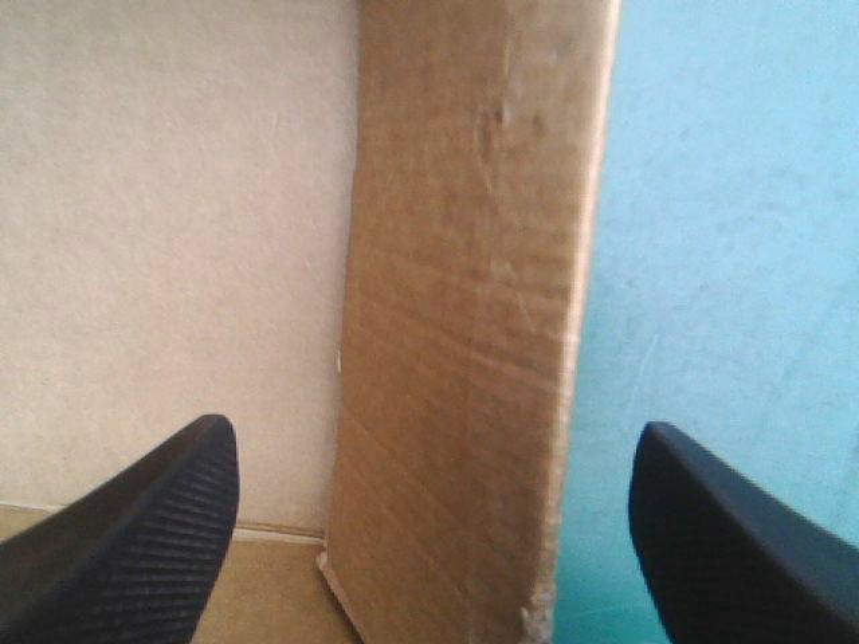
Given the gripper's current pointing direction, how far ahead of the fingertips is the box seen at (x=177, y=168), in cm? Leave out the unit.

10.4

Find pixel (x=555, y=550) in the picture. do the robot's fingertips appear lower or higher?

higher

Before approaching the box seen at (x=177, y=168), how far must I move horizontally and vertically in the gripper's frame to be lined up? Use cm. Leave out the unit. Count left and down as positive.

(8.0, -3.6)

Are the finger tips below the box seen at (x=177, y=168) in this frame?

yes

